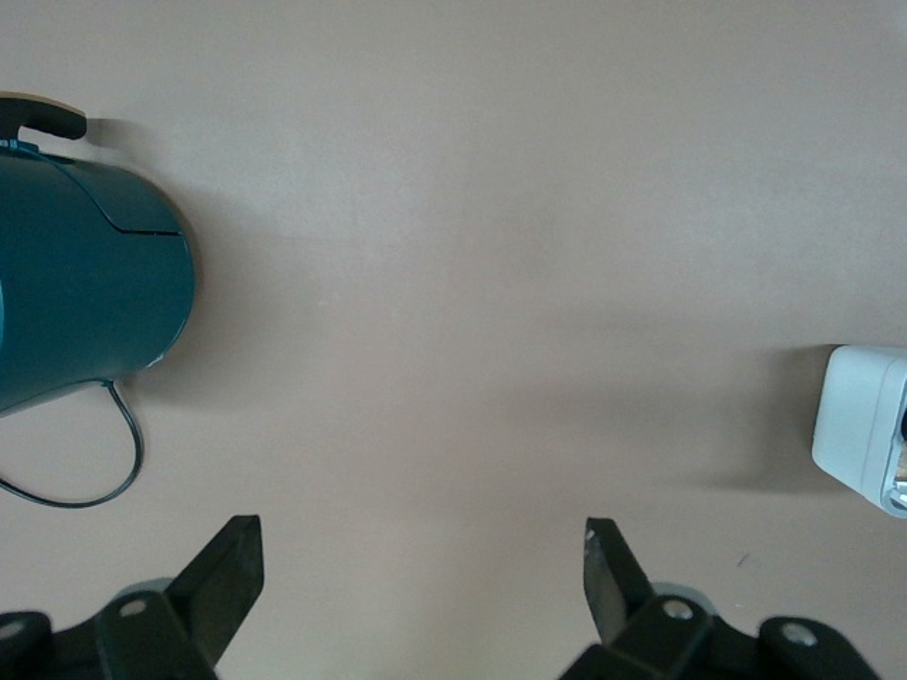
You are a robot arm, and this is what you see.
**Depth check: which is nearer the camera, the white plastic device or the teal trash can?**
The teal trash can.

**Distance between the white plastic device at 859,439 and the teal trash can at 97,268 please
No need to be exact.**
Approximately 28 inches.

